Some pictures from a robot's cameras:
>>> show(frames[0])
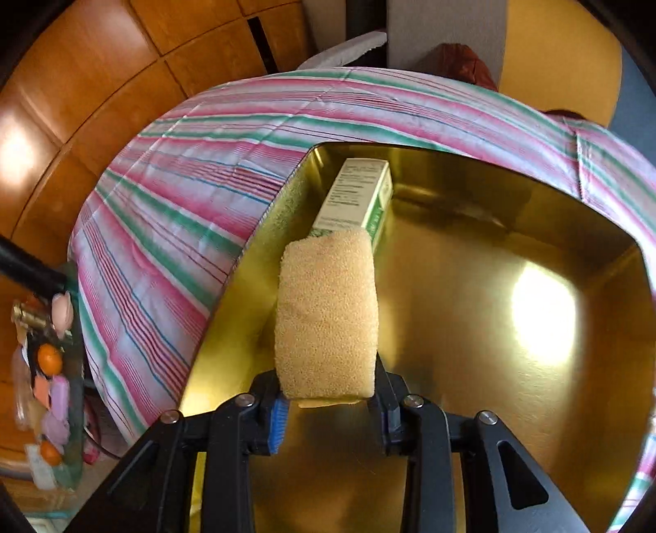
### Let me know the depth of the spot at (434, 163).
14.0 cm.

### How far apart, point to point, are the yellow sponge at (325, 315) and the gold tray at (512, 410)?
13.4 cm.

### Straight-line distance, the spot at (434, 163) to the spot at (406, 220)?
4.8 cm.

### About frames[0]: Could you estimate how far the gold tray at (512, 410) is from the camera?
10.9 cm.

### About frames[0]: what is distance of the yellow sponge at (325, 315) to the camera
9.1 cm.

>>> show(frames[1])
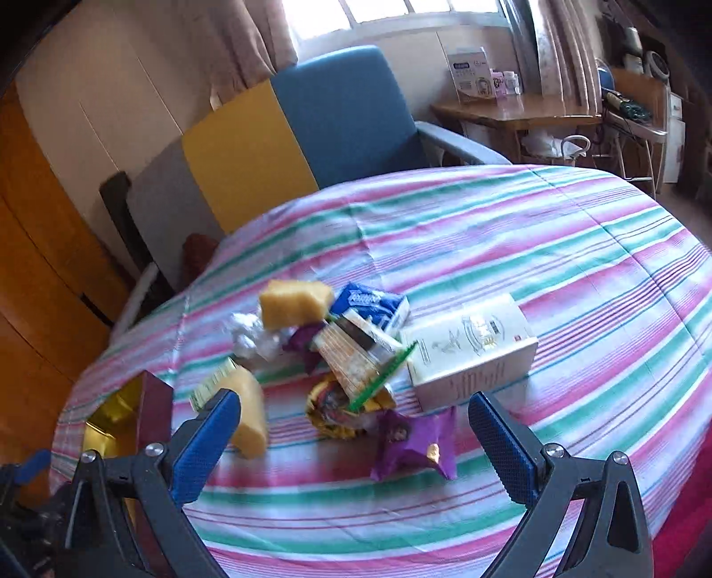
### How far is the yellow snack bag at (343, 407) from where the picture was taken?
18.6 cm.

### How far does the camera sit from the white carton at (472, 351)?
17.7 cm.

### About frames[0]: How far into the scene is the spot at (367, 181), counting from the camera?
14.3 cm.

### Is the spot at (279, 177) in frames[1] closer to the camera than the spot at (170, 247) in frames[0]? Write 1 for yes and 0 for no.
0

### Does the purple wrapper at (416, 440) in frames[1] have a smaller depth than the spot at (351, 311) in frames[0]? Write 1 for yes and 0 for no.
0

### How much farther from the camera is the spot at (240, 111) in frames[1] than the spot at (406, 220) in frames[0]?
49.0 cm.

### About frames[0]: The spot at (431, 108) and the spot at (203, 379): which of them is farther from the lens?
The spot at (431, 108).

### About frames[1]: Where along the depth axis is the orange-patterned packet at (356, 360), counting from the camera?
18.9 cm.

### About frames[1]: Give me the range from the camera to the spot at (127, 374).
41.9 cm.

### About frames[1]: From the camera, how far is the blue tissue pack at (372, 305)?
27.0 cm.

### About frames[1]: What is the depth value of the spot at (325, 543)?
15.5 cm.

